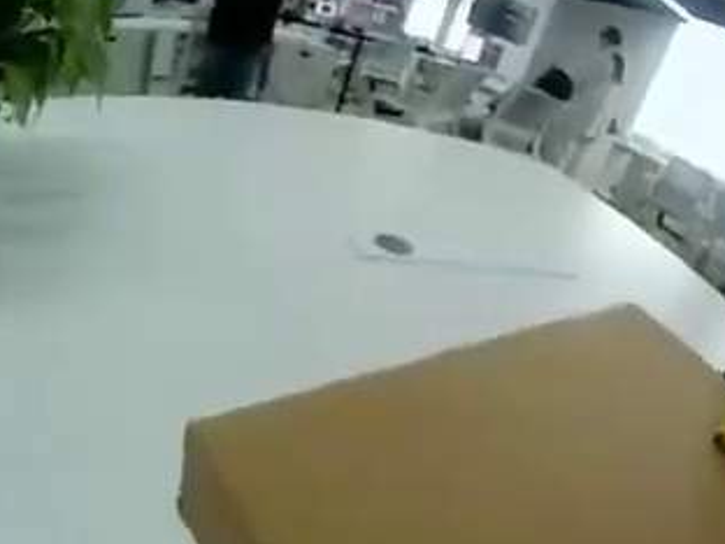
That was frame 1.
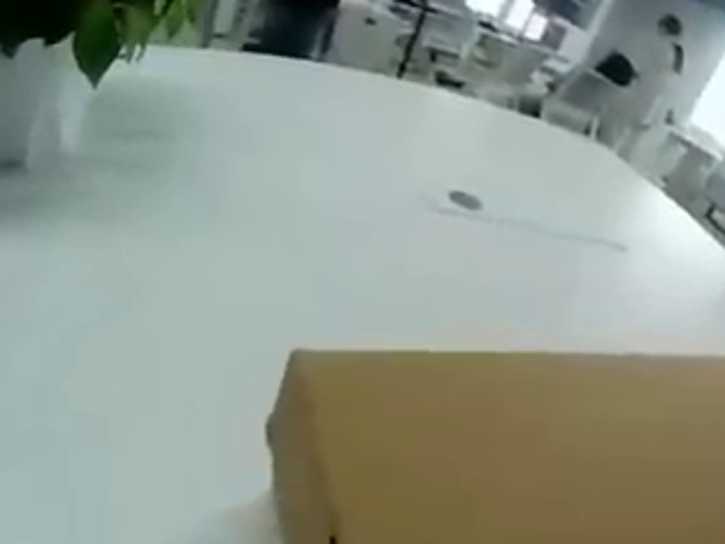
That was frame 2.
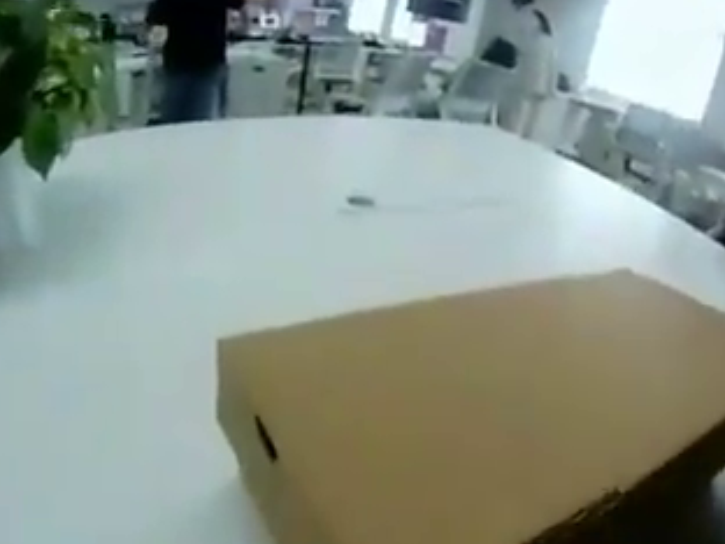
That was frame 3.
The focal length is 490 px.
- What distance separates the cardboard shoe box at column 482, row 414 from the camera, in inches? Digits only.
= 6.1
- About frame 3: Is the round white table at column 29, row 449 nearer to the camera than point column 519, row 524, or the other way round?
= point column 519, row 524
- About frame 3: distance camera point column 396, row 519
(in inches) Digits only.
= 4.4
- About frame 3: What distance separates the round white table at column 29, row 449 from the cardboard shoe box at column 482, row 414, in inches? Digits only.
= 11.1
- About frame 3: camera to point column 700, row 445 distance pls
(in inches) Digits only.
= 6.0
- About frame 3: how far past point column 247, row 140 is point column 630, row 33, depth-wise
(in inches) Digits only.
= 143.7
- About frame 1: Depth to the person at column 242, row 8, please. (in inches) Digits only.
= 92.3
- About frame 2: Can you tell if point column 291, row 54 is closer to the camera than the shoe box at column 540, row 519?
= no
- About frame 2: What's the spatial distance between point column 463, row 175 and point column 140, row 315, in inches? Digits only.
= 17.5
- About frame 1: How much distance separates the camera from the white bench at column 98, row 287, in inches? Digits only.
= 12.9
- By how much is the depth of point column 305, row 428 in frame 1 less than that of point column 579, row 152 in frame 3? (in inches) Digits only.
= 177.2
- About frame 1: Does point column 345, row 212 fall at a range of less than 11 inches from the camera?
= no
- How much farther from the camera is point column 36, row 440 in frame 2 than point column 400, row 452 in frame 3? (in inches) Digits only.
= 2.3
